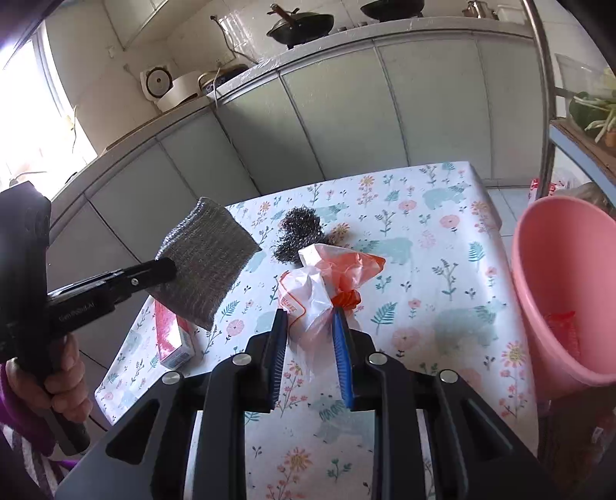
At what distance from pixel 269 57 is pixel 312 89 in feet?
2.451

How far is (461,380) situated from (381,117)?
954 millimetres

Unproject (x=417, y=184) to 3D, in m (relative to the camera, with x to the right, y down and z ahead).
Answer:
(0.143, -0.092, 0.282)

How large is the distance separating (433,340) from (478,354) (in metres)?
0.039

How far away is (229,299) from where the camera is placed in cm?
27.6

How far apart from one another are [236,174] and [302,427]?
1.126 metres

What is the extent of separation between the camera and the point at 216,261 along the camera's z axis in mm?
207

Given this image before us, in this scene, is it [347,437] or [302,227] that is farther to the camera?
[302,227]

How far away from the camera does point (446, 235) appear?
215 mm

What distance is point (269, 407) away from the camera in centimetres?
6.4

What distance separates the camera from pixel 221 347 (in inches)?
8.95

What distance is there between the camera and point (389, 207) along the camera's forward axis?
0.279 m

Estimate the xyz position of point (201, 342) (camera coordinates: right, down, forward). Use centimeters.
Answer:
(-12.5, 10.2, 24.1)

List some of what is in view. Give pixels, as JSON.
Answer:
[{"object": "pink basin", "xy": [562, 285]}]

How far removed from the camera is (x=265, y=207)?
39.1 cm

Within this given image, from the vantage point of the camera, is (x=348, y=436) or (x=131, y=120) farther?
(x=131, y=120)

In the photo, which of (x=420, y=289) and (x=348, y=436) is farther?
(x=420, y=289)

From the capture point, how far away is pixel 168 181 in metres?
0.730
